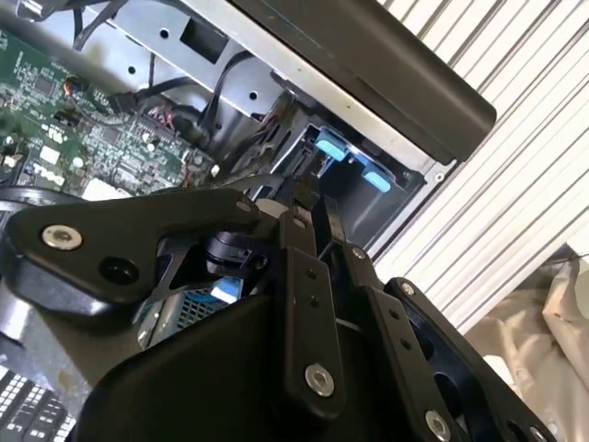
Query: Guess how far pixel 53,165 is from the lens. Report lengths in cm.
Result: 31.6 cm.
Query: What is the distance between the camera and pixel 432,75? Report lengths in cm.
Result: 16.7 cm.
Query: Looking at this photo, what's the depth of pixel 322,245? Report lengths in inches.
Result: 5.2 in.
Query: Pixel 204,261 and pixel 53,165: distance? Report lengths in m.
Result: 0.287 m.
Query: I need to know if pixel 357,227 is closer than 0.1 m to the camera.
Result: No.
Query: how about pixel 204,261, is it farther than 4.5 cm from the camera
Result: Yes.
